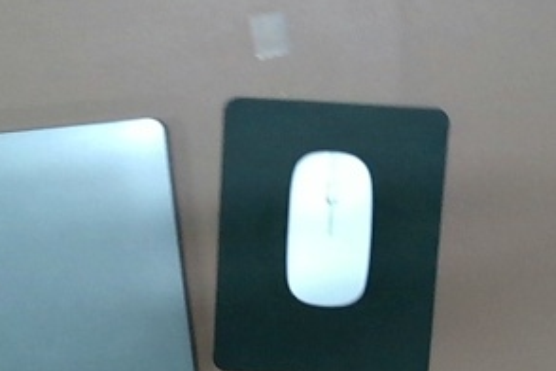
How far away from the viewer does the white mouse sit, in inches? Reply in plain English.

Somewhere near 21.4 inches.

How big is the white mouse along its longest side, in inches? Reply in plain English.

About 4.5 inches, I think.

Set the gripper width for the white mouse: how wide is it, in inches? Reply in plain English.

roughly 2.4 inches

